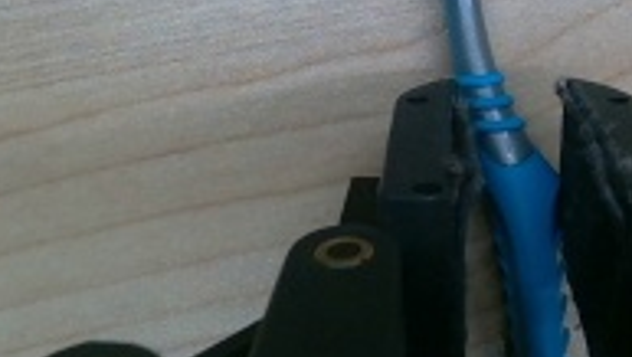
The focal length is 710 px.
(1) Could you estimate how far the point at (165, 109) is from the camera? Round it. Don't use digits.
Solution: five inches
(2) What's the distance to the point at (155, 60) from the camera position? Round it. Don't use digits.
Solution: five inches
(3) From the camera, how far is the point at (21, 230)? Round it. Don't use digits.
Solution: five inches
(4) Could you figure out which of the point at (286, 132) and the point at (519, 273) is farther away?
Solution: the point at (286, 132)
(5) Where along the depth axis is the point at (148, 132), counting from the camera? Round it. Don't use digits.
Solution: five inches
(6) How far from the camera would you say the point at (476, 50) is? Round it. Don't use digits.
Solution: four inches
